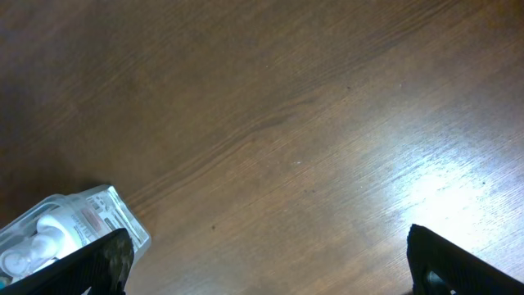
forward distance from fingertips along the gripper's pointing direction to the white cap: 0.129m
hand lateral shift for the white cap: Left: 0.244m
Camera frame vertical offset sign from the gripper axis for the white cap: Down
